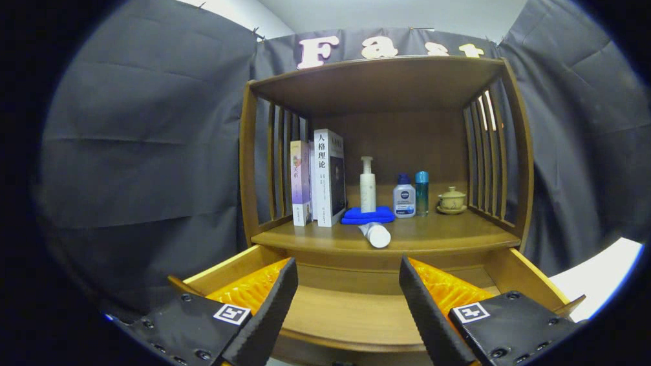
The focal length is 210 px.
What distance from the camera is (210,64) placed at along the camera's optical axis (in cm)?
90.2

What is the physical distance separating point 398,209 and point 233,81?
1212 mm

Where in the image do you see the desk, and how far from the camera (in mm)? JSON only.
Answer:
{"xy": [450, 231], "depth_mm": 384}

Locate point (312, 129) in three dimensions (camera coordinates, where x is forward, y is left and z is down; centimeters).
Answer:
(75.1, 5.1, -22.5)

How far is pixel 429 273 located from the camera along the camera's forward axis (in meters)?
0.110

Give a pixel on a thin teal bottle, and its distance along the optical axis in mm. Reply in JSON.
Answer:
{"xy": [422, 193], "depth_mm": 539}

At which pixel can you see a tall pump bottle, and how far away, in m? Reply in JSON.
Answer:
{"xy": [368, 186], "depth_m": 0.583}

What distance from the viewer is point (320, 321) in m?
0.272

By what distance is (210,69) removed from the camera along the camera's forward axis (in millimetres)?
904

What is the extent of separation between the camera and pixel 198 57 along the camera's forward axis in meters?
0.814

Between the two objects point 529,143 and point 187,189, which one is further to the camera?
point 187,189

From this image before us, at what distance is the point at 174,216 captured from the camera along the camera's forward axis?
2.370 feet

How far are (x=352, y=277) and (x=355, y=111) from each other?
1.831 feet

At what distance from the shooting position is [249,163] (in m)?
0.433

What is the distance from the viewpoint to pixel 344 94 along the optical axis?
51.2 cm

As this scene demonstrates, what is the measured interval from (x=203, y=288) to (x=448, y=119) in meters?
0.812

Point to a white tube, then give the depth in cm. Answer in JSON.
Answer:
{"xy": [377, 235], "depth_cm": 34.2}

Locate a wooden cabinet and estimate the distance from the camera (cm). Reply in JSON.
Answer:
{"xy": [384, 85], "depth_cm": 44.2}

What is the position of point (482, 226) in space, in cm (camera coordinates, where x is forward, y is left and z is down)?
(37.3, -34.9, 11.6)

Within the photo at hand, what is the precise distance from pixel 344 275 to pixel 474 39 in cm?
208.2

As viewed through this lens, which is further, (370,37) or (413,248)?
(370,37)

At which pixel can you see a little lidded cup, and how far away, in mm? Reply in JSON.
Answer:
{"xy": [452, 199], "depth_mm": 511}

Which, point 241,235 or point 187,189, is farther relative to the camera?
point 241,235
